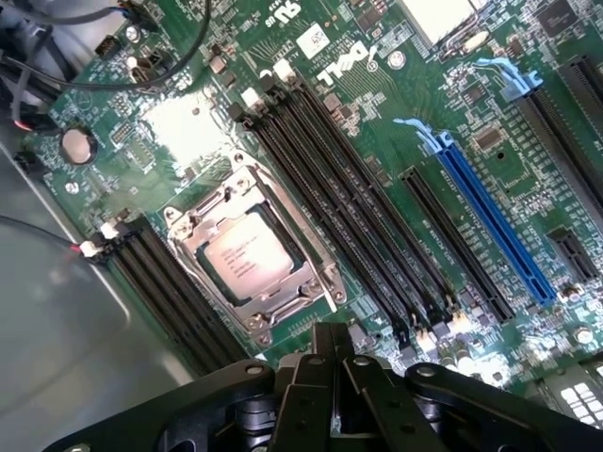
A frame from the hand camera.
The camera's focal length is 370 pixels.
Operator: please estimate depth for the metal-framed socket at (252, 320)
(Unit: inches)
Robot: 8.6 in.
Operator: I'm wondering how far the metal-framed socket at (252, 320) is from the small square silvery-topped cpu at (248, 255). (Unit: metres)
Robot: 0.041 m.
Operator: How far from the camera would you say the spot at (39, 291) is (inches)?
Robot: 7.8 in.
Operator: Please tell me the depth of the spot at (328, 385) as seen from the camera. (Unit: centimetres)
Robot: 9.2 cm.
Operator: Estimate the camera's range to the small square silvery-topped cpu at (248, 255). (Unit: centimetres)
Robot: 20.8 cm.
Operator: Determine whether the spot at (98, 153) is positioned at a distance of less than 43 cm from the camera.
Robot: Yes.
